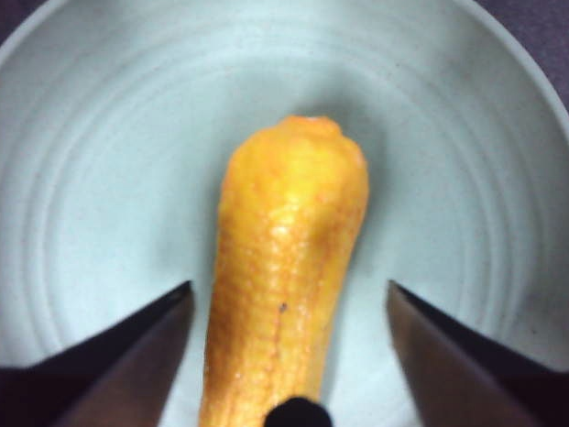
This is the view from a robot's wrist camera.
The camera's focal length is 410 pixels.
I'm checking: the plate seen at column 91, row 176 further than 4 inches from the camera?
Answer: Yep.
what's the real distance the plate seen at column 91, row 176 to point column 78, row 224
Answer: 0.7 inches.
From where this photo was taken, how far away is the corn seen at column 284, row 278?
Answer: 4.4 inches.
